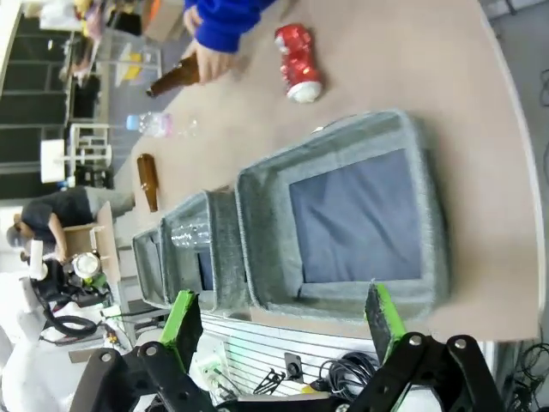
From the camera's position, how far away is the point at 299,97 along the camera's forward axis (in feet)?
1.415

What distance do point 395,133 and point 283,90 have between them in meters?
0.230

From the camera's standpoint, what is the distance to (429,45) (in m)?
0.308

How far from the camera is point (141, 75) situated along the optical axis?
331.0cm

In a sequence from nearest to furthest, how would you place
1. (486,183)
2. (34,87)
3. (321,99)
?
1. (486,183)
2. (321,99)
3. (34,87)

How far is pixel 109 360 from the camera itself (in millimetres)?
88

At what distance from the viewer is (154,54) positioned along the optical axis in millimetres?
3104

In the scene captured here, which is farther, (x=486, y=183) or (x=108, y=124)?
(x=108, y=124)

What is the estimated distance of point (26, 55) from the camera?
377.0 cm

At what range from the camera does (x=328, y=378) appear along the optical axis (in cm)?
65.0

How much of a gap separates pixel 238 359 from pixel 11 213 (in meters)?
4.936

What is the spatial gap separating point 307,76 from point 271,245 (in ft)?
0.878

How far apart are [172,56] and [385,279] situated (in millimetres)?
3170

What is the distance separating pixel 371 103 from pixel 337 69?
8.1 centimetres

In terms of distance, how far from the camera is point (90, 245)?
2393 millimetres

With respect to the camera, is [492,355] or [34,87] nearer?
[492,355]

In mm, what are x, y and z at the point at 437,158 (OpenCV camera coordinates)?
(189, -62, 326)

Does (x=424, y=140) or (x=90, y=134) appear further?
(x=90, y=134)

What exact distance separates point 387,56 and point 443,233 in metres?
0.235

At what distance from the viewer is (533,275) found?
24.6 centimetres

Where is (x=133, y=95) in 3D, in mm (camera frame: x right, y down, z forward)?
(-1874, -1535, 3641)

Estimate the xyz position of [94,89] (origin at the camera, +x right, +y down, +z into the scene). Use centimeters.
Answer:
(-325.4, -220.3, 467.6)

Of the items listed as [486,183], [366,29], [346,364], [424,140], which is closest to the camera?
[486,183]
